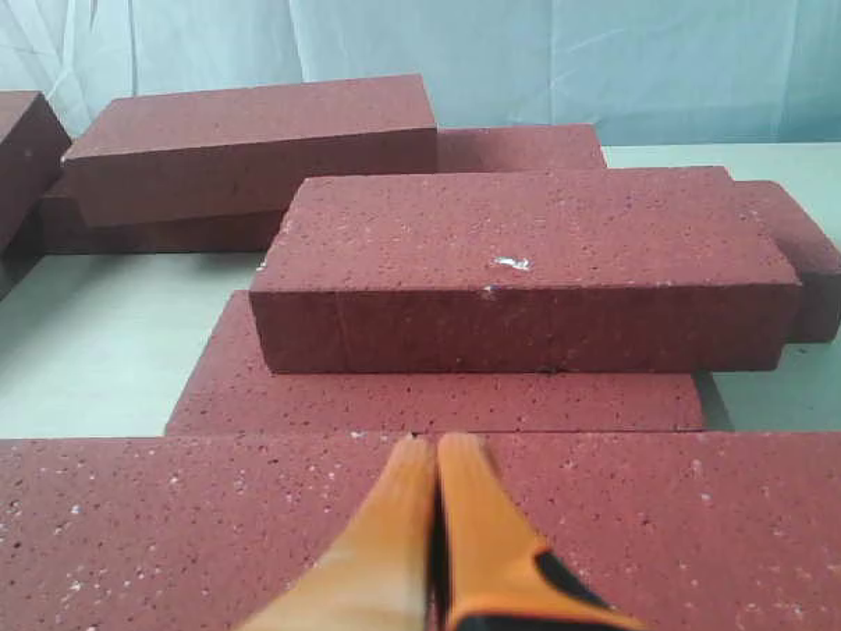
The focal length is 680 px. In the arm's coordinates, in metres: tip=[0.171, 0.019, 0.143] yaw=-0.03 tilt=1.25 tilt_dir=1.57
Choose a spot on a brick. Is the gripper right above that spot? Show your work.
Brick: pixel (174, 156)
Going straight down, the gripper lands: below the picture
Gap right in the picture ≈ -0.175 m
Gap up in the picture ≈ 0.324 m
Picture right, in the arm's axes = (cos(yaw), sin(yaw)) = (cos(-0.03), sin(-0.03)) = (1.000, -0.030)
Picture up, in the arm's axes = (-sin(yaw), cos(yaw)) = (0.030, 1.000)
Move = gap right * picture right + gap up * picture up = -0.175 * (1.000, -0.030) + 0.324 * (0.030, 1.000) = (-0.165, 0.329) m
Target = tip + move = (0.171, 0.019) + (-0.165, 0.329) = (0.006, 0.348) m
Length of the move = sqrt((-0.165)^2 + 0.329^2) = 0.368 m
Lined up (within 0.02 m)? 0.368 >= 0.02, so no
